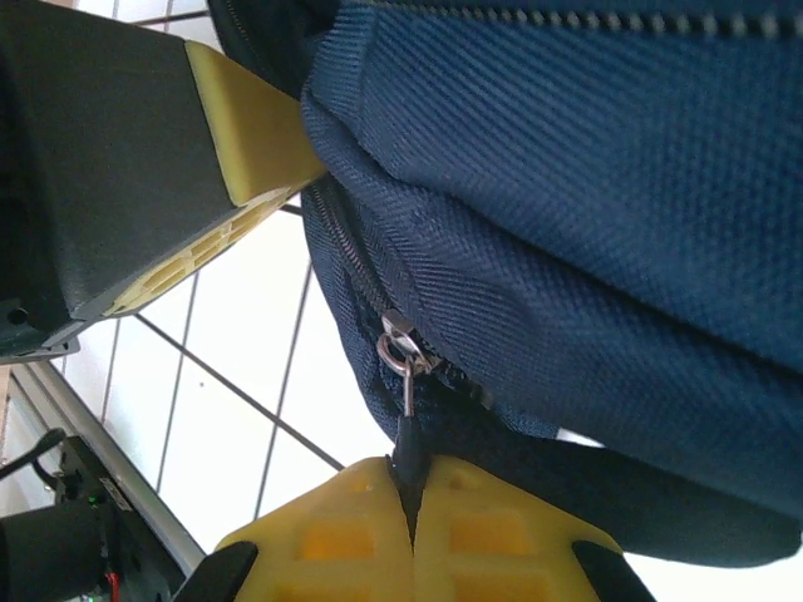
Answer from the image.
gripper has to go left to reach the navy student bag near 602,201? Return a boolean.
false
